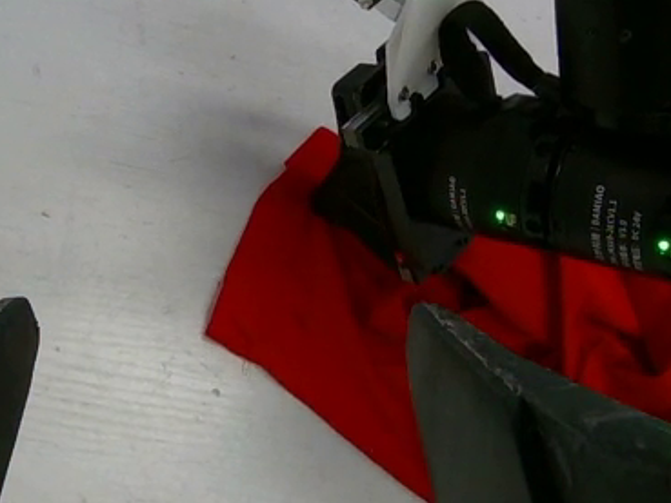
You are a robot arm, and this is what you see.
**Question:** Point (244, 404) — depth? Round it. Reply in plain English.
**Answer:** 36 centimeters.

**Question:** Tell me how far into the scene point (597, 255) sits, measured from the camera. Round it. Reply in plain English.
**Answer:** Point (597, 255) sits about 26 centimeters away.

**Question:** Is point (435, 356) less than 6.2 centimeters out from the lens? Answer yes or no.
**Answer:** no

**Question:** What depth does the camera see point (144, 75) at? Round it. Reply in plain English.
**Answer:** 39 centimeters, roughly.

